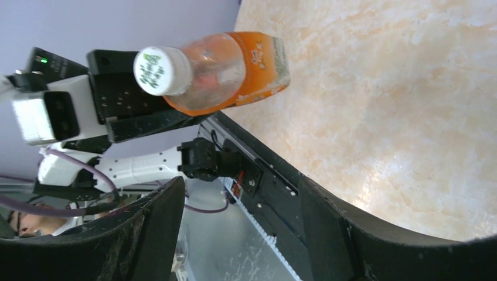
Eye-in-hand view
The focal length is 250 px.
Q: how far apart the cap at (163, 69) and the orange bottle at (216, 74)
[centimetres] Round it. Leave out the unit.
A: 4
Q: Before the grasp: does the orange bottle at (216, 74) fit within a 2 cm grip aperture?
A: No
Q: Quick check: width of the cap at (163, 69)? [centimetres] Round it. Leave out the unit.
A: 4
